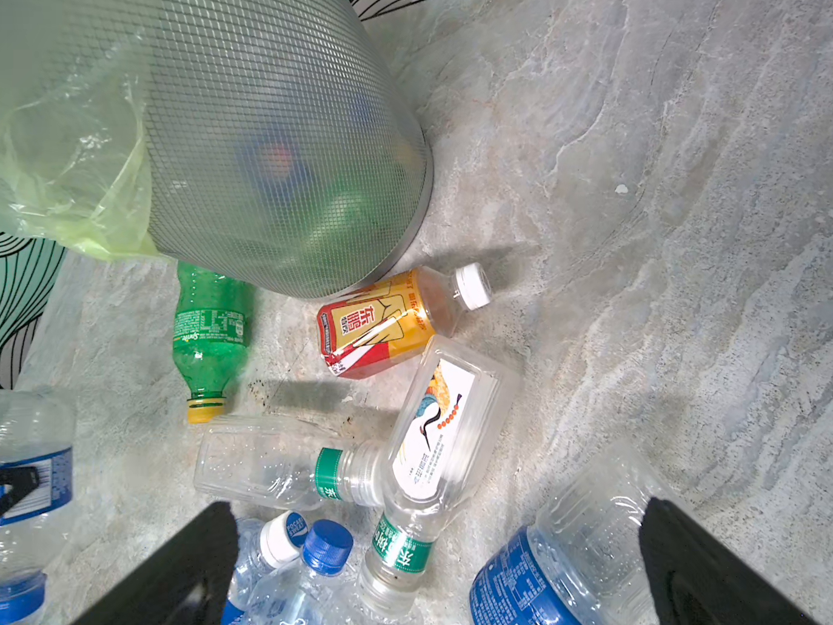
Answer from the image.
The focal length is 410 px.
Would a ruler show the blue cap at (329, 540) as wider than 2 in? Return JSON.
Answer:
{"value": false}
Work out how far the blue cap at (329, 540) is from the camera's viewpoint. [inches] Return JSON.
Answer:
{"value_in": 11.0}
